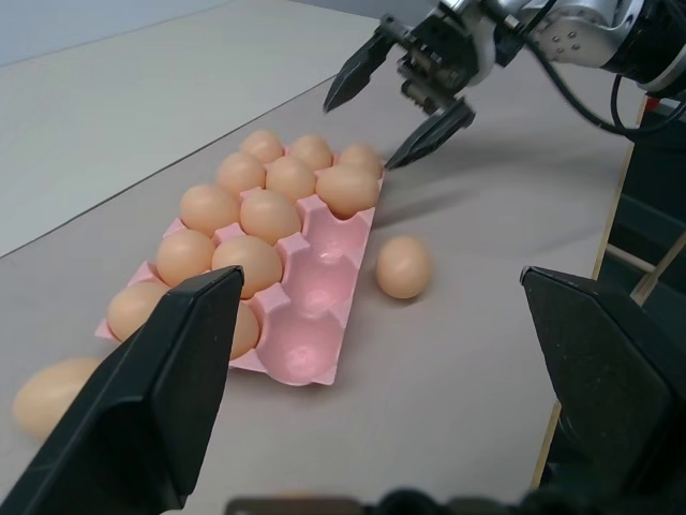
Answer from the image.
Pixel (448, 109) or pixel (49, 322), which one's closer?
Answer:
Pixel (49, 322)
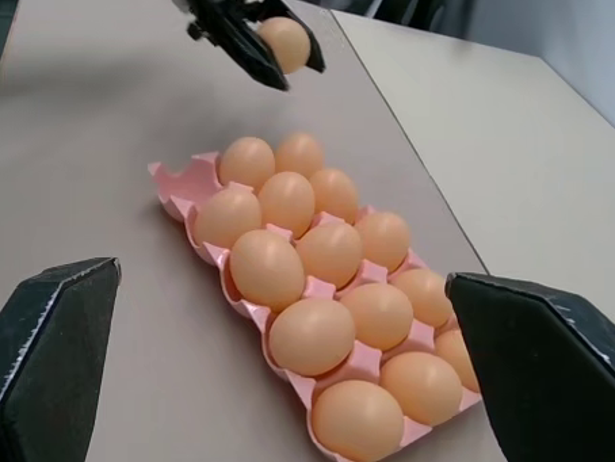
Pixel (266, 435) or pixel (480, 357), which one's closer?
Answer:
Pixel (480, 357)
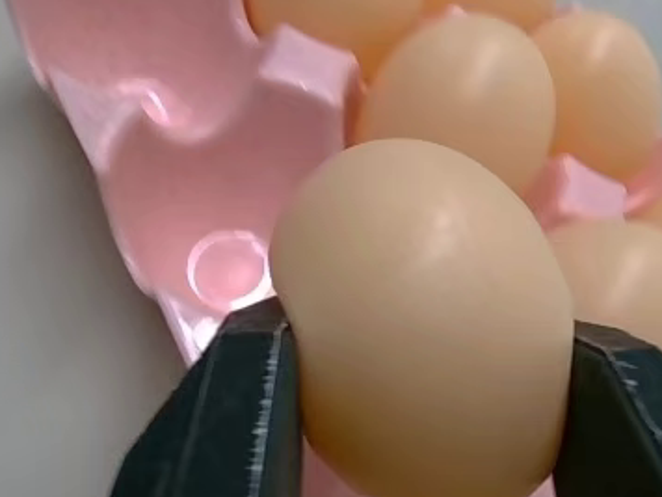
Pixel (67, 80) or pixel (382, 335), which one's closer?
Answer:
Pixel (382, 335)
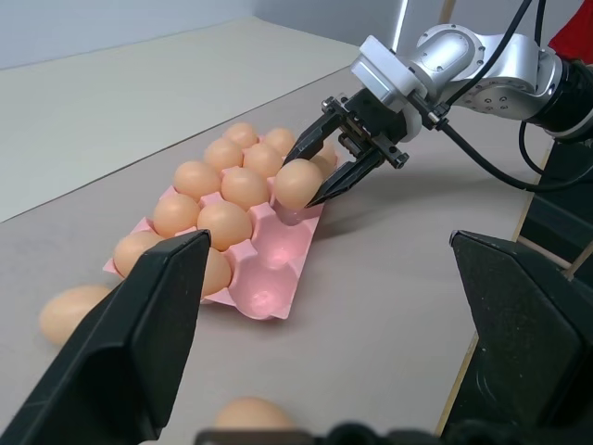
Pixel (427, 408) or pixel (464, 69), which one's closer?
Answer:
Pixel (427, 408)
